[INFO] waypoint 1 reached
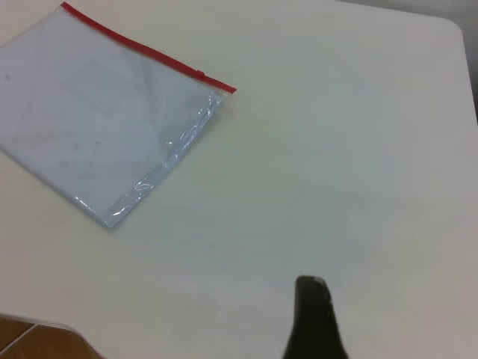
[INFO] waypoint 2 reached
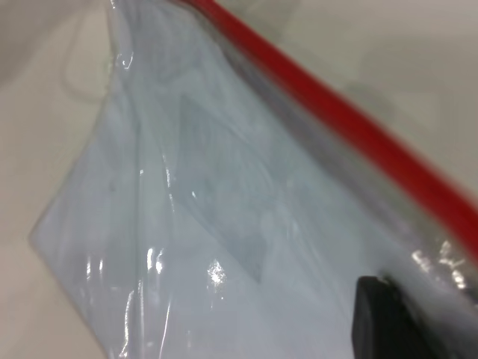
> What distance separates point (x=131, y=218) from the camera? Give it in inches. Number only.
12.3
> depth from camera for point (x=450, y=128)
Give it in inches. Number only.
8.4
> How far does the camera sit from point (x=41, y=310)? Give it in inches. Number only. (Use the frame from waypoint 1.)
17.7
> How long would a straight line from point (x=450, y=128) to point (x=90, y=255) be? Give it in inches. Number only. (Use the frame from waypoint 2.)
9.6
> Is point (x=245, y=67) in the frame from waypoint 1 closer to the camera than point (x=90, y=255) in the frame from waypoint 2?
no
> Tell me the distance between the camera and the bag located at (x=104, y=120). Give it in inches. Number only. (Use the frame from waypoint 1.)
22.6
